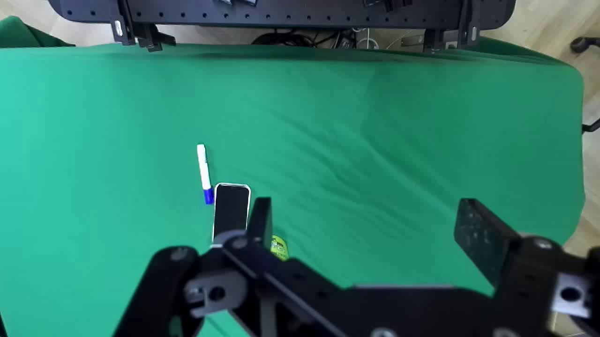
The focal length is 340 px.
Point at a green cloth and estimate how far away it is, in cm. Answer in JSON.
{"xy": [363, 135], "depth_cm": 73.6}
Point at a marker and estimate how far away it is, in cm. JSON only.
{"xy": [209, 192], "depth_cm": 73.3}
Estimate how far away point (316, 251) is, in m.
0.817
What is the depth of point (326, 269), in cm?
83.8
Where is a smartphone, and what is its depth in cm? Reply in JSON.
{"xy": [232, 193], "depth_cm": 73.9}
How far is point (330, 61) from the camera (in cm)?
67.8
